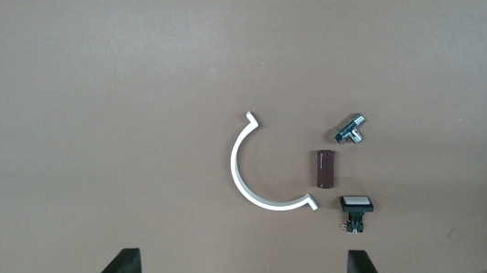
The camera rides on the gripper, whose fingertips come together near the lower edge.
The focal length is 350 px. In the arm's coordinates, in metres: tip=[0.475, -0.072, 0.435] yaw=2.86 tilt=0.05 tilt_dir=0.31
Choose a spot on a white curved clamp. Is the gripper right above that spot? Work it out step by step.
White curved clamp: pixel (304, 200)
Spot straight below the gripper: (271, 143)
Gap right in the image ~ 0.055 m
Gap up in the image ~ -0.096 m
Image right, in the arm's axes = (cos(yaw), sin(yaw)) = (cos(2.86), sin(2.86)) = (-0.961, 0.278)
Image up, in the arm's axes = (-sin(yaw), cos(yaw)) = (-0.278, -0.961)
Move = gap right * image right + gap up * image up = 0.055 * (-0.961, 0.278) + (-0.096) * (-0.278, -0.961) = (-0.026, 0.108) m
New position = tip + move = (0.475, -0.072) + (-0.026, 0.108) = (0.449, 0.036) m
Length of the move = sqrt((-0.026)**2 + 0.108**2) = 0.111 m
Lined up (within 0.02 m)? 0.111 >= 0.02, so no
